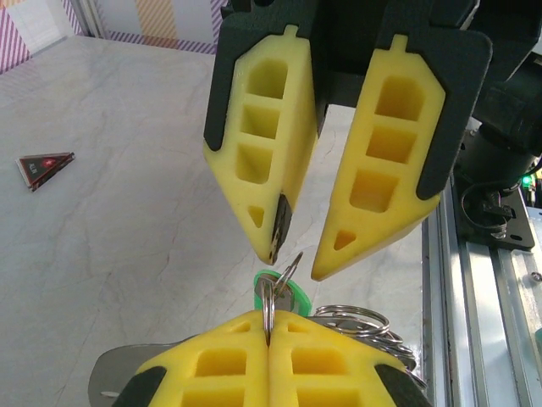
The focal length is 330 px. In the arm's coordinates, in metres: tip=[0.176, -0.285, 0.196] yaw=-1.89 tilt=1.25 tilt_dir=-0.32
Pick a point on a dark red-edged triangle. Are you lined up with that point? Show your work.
Dark red-edged triangle: at (38, 169)
Where the gripper would land if lowered straight down: below the image
Gap right in the image: about -0.274 m
Gap up in the image: about 0.271 m
Image right, in the arm's axes = (cos(yaw), sin(yaw)) = (cos(-1.89), sin(-1.89)) = (-0.314, -0.949)
Image up, in the arm's axes = (-sin(yaw), cos(yaw)) = (0.949, -0.314)
Move = gap right * image right + gap up * image up = -0.274 * (-0.314, -0.949) + 0.271 * (0.949, -0.314) = (0.343, 0.175) m
Target = tip + move = (0.176, -0.285) + (0.343, 0.175) = (0.519, -0.110) m
Distance to move = sqrt(0.343^2 + 0.175^2) = 0.385 m
Lined up (within 0.02 m)? 0.385 >= 0.02, so no
